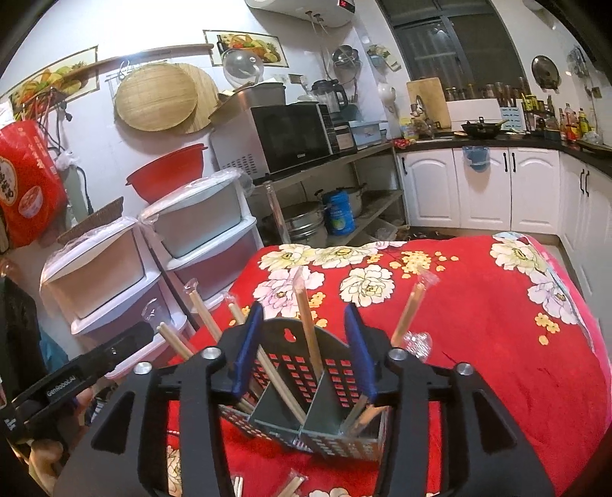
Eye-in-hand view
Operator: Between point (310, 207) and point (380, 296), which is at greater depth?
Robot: point (310, 207)
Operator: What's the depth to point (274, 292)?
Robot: 51.9cm
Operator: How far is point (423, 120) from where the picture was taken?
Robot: 148.6cm
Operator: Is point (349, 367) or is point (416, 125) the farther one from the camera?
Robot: point (416, 125)
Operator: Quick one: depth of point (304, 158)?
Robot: 89.3cm
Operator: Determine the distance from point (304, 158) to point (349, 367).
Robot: 85.2cm
